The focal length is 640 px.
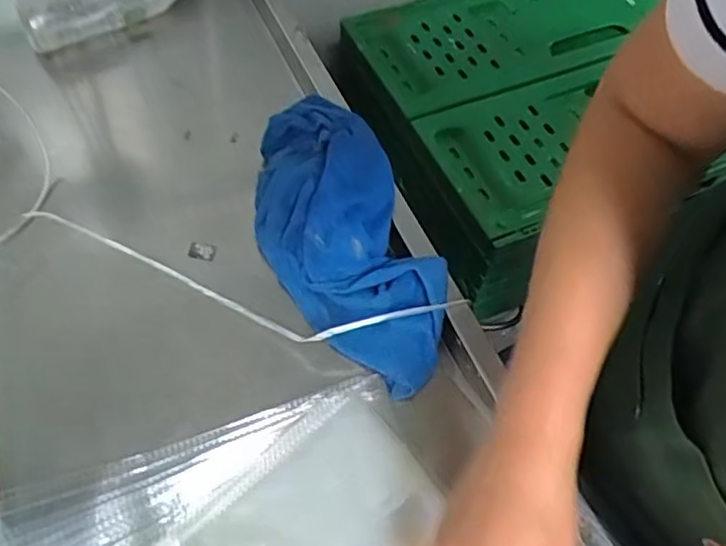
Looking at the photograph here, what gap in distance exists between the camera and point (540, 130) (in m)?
0.758

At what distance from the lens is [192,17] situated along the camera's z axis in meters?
0.775

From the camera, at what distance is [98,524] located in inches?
18.68

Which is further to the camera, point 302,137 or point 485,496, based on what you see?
point 302,137

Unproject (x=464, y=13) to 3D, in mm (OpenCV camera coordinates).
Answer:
(140, -358, 884)

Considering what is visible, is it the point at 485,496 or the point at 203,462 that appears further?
the point at 203,462

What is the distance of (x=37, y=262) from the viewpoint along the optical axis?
1.928 ft

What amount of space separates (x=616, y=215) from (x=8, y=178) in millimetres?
688

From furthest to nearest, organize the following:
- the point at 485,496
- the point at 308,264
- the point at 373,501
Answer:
1. the point at 308,264
2. the point at 373,501
3. the point at 485,496

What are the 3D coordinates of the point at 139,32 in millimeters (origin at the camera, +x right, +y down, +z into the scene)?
(-272, -292, 780)

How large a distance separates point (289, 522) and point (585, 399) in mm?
244

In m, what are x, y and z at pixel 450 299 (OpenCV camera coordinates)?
(0.075, 0.022, 0.547)

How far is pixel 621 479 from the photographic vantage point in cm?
48.6

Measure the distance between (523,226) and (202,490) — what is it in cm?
40.7

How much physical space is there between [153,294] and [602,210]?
0.395 m

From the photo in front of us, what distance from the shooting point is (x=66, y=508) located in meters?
0.471

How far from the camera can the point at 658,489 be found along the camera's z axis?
1.411 ft

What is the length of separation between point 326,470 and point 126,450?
0.525 feet

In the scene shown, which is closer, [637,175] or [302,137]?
[637,175]

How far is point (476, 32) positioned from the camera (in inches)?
34.00

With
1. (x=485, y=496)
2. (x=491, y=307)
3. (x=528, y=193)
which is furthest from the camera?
(x=491, y=307)

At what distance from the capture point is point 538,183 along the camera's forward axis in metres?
0.715

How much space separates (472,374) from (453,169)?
27.9 centimetres
